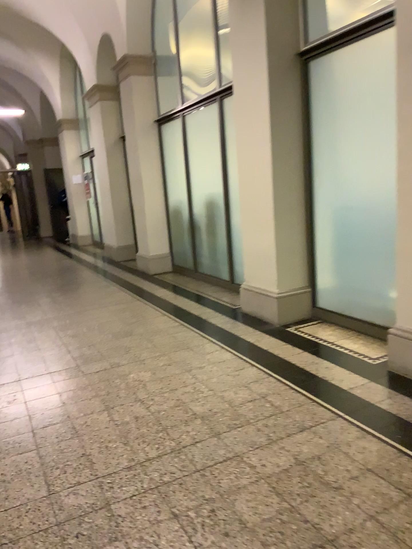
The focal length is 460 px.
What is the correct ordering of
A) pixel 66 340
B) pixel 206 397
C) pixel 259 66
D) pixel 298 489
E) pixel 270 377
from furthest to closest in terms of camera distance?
pixel 66 340 > pixel 259 66 > pixel 270 377 > pixel 206 397 > pixel 298 489

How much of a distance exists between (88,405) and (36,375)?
699 millimetres

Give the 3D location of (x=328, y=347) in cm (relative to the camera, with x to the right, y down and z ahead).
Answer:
(88, 57, 326)

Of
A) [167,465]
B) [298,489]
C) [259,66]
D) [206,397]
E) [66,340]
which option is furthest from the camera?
[66,340]

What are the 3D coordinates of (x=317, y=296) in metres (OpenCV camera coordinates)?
(1.01, 0.25, 4.10)

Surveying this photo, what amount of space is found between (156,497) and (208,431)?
515mm

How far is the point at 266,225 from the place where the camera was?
3.89 meters

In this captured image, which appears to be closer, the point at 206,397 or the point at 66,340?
the point at 206,397

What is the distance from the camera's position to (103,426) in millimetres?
2393

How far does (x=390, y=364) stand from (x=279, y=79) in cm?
235

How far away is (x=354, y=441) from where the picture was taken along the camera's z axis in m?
2.10

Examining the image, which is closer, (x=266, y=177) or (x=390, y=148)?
(x=390, y=148)

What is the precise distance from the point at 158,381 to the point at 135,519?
121 cm

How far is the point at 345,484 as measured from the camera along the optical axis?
1.81 m

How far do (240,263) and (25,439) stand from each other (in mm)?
2788

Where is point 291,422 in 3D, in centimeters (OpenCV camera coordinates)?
(44, 78, 231)

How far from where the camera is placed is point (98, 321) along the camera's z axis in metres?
4.36

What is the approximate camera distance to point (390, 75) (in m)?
2.95

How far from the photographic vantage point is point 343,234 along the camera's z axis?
3574 millimetres

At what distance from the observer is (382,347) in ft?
10.3

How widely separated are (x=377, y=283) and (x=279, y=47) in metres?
2.00

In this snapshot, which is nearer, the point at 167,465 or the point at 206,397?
the point at 167,465

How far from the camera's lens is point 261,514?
1.68 metres
